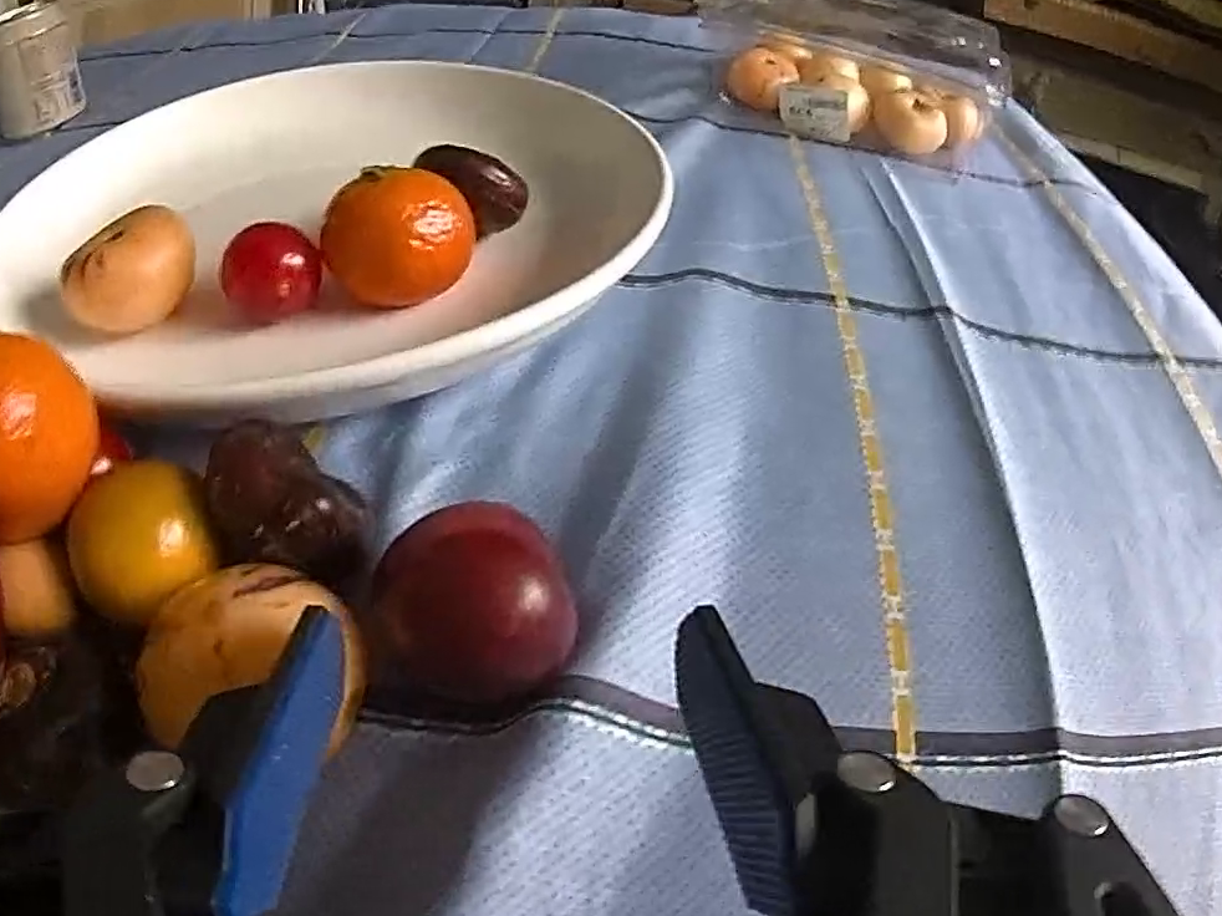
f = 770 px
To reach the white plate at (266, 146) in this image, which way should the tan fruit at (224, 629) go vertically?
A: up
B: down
A
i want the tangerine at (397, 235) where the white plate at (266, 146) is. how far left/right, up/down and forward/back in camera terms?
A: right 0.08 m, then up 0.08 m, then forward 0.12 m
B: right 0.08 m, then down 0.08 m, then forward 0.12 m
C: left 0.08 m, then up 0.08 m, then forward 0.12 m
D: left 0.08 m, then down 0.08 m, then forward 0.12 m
C
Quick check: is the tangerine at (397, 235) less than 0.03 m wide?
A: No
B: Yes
A
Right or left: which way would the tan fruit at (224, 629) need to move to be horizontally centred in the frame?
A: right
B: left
A
